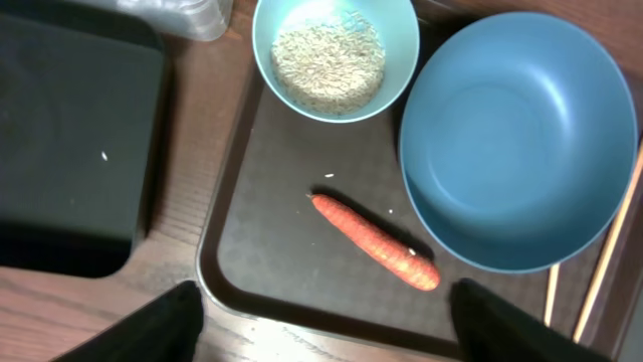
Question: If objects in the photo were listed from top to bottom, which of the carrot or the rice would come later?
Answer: the carrot

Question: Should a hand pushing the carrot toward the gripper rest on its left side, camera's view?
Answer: no

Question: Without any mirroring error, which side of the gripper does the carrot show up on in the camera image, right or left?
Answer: right

